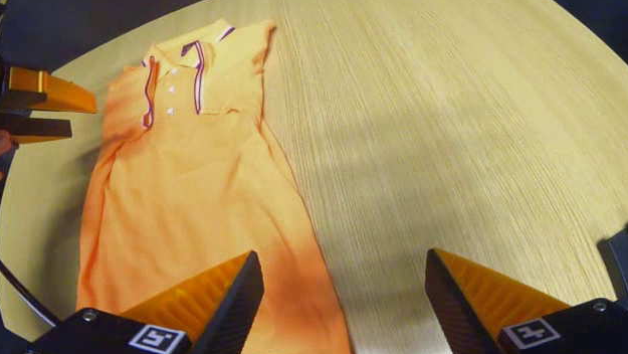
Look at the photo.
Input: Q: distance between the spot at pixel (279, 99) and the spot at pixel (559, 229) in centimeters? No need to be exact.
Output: 34 cm
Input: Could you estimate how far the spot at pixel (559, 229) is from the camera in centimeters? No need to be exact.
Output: 22 cm
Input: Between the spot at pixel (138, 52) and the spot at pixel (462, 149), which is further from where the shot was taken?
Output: the spot at pixel (138, 52)
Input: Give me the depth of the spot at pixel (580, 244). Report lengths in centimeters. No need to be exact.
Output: 21 cm
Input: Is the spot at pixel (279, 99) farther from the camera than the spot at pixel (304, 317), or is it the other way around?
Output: the spot at pixel (279, 99)
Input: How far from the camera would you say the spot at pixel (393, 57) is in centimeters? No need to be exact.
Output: 36 cm
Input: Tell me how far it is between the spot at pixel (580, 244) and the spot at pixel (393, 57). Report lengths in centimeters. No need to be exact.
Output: 32 cm
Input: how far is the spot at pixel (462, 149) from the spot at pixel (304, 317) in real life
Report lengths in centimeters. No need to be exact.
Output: 22 cm
